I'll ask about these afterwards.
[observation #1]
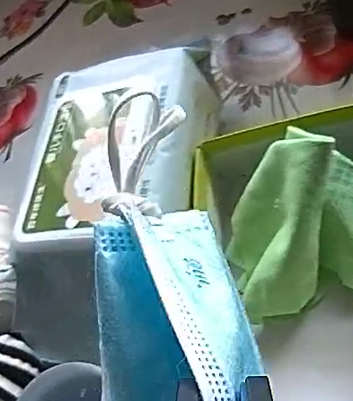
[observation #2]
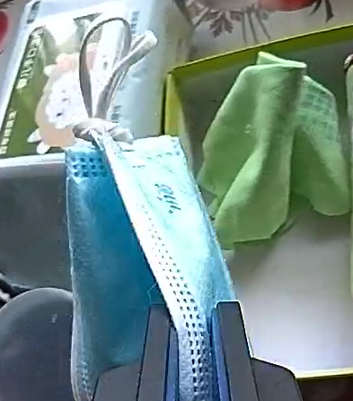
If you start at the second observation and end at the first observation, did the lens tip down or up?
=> up
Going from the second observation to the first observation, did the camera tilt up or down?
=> up
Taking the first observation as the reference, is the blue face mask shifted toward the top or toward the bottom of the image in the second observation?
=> toward the top
